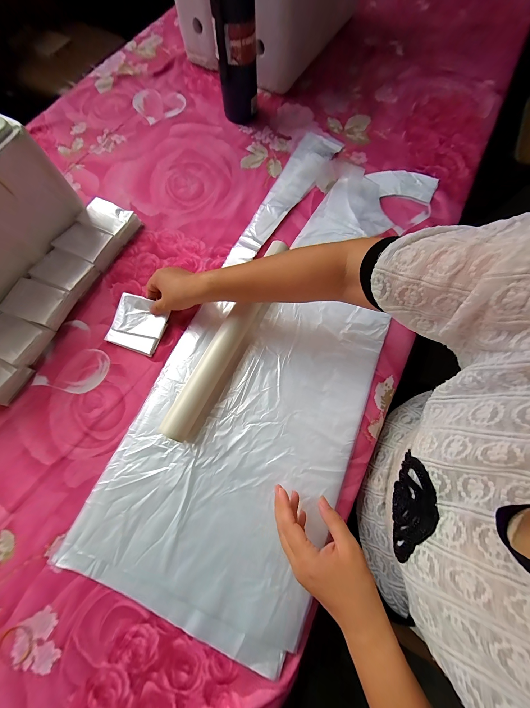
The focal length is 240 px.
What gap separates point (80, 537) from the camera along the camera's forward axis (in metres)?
0.319

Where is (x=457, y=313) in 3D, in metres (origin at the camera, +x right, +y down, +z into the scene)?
(0.167, -0.035, 0.208)

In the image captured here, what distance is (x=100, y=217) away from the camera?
17.37 inches

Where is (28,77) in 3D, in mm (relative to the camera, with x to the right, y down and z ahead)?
(-812, -945, 824)

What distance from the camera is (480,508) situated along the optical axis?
196 mm

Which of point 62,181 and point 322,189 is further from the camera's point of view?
point 322,189

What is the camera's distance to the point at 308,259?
278 mm

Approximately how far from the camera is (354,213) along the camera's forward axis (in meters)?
0.477

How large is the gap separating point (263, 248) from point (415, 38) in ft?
2.573

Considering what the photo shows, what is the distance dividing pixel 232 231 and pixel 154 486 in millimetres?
453

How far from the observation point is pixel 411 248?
0.224 meters

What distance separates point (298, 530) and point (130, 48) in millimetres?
1099

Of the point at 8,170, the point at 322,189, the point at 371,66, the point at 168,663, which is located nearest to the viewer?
the point at 168,663

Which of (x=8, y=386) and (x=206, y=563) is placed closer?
(x=206, y=563)

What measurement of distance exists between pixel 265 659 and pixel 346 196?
0.725m

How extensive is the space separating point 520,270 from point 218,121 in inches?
26.32

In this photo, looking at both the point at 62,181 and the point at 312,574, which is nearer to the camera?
the point at 312,574

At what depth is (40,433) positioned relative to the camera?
0.358 m

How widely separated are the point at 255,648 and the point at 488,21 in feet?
4.625

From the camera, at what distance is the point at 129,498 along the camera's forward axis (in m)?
0.336

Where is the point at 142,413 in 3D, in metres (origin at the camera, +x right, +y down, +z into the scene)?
(-0.187, 0.091, 0.369)

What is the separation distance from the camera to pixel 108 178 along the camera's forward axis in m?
0.496

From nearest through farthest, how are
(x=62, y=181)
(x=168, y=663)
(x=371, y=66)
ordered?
1. (x=168, y=663)
2. (x=62, y=181)
3. (x=371, y=66)
